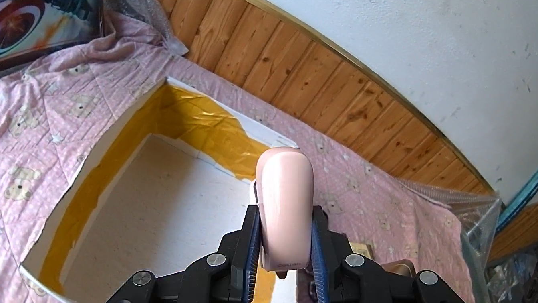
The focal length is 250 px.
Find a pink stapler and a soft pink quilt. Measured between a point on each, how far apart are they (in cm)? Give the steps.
Pink stapler: at (282, 187), depth: about 10.4 cm
Soft pink quilt: at (95, 86), depth: about 36.3 cm
Difference in the image plane: about 38.2 cm
Depth difference = 36.3 - 10.4 = 25.9 cm
Distance = sqrt(difference in the image plane^2 + depth difference^2) = sqrt(38.2^2 + 25.9^2) = 46.2 cm
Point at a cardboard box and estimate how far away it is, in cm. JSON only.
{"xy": [162, 186], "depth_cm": 33.1}
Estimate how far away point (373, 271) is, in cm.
7.1
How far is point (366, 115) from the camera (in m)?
0.68
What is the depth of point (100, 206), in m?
0.25
